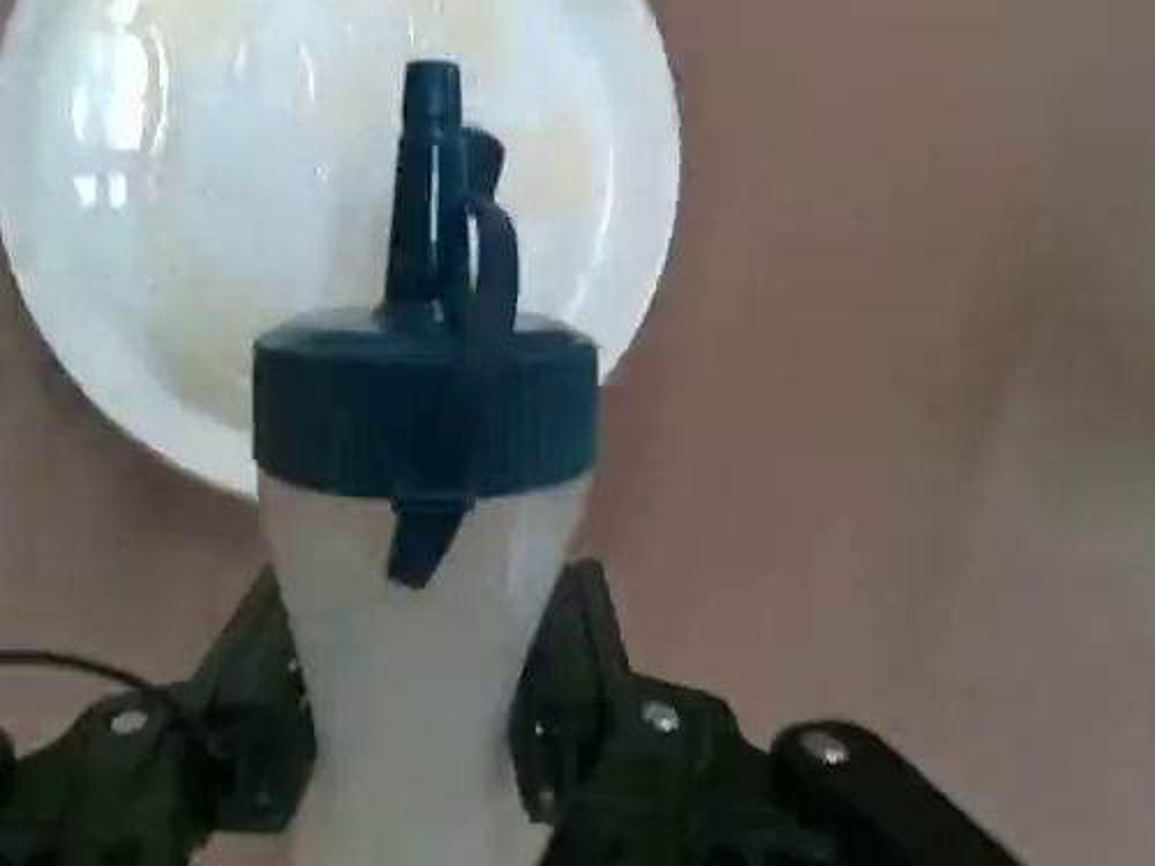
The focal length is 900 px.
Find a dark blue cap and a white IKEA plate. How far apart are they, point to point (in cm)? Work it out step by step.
Dark blue cap: pixel (430, 402), depth ≈ 10.2 cm
White IKEA plate: pixel (227, 10), depth ≈ 22.9 cm
Difference across the image ≈ 10.8 cm
Depth difference = 22.9 − 10.2 = 12.7 cm
Total distance = √(difference across the image² + depth difference²) = √(10.8² + 12.7²) = 16.7 cm
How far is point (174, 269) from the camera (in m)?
0.237
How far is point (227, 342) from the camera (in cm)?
24.6
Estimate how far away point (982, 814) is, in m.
0.413
